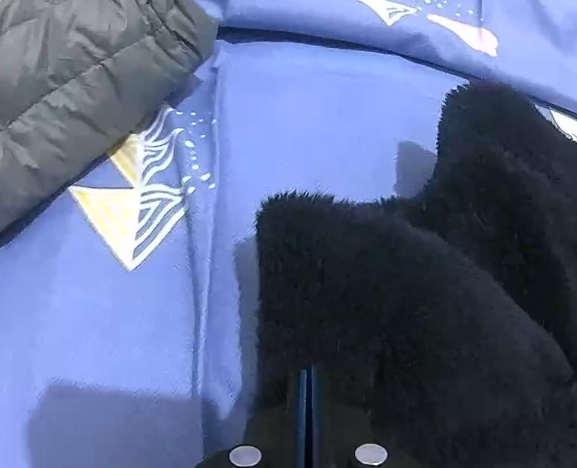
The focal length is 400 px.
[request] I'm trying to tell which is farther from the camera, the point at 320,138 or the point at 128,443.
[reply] point at 320,138
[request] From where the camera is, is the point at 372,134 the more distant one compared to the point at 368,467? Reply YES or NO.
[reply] YES
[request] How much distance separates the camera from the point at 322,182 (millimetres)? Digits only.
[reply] 253
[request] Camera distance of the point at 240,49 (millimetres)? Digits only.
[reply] 317
